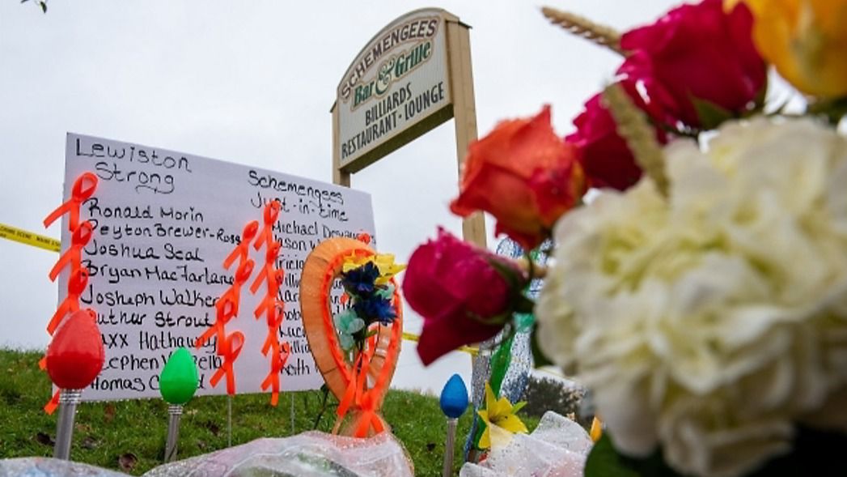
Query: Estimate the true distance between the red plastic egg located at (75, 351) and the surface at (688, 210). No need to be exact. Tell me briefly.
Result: They're about 113 centimeters apart.
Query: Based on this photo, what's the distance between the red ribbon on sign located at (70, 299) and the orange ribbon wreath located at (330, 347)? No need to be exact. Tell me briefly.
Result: That's roughly 68 centimeters.
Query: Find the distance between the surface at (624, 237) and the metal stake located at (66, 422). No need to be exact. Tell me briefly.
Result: About 108 centimeters apart.
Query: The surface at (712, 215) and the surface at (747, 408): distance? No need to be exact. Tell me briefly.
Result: Close to 23 centimeters.
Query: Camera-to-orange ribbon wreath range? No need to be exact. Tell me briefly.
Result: It's 299 centimeters away.
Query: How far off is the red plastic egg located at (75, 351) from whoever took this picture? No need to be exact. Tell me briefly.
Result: Roughly 198 centimeters.
